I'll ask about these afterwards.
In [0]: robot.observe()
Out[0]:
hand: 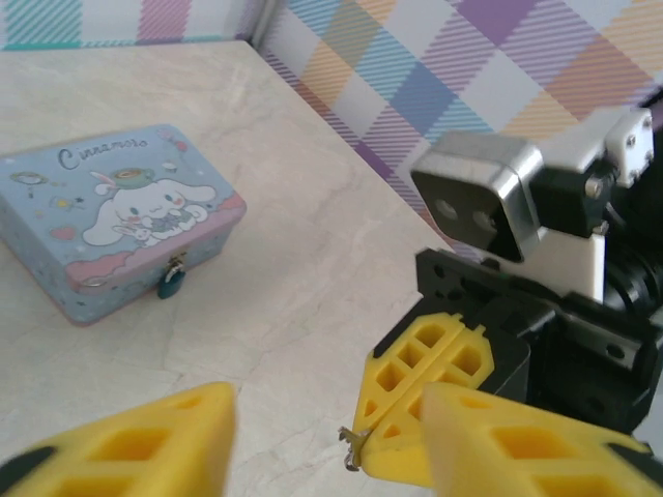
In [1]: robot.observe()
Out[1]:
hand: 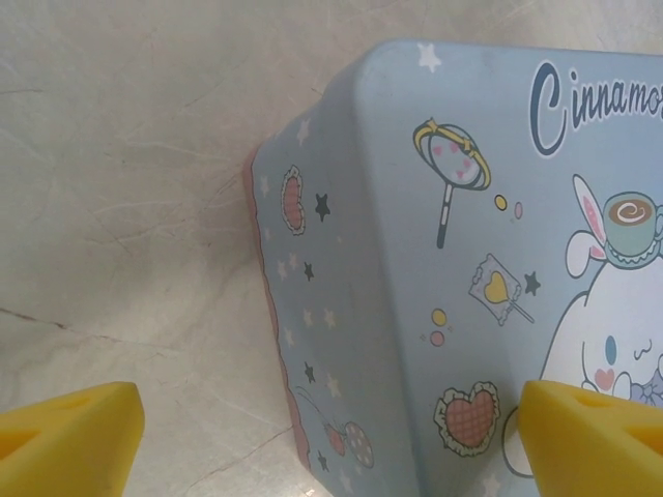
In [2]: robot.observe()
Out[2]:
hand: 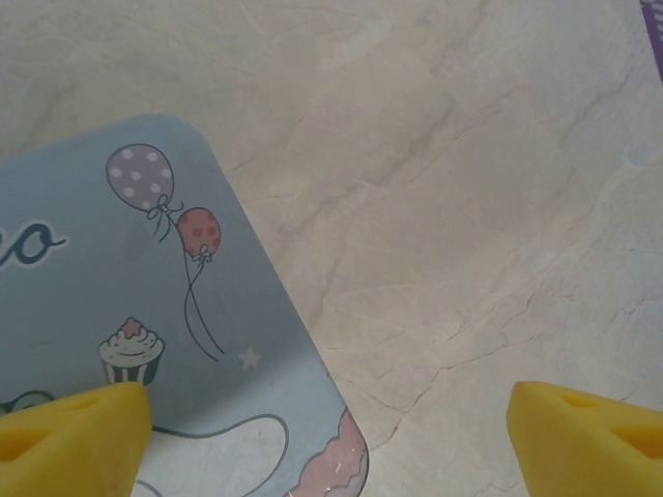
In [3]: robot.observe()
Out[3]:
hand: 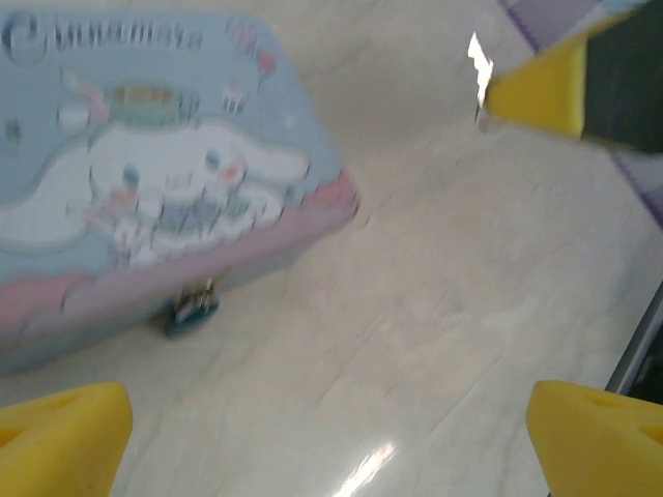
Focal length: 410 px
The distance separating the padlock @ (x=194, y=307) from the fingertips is 121 millimeters.
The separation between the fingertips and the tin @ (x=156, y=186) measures 114 millimeters.
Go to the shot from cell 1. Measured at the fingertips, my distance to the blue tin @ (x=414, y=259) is 40 millimeters.
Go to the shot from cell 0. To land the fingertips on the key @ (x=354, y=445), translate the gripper 10 millimeters right, 56 millimeters down and 32 millimeters forward.
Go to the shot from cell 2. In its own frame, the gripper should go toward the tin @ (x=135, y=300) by 47 millimeters left and 18 millimeters up.
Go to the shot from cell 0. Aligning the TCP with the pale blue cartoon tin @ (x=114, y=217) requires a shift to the left.
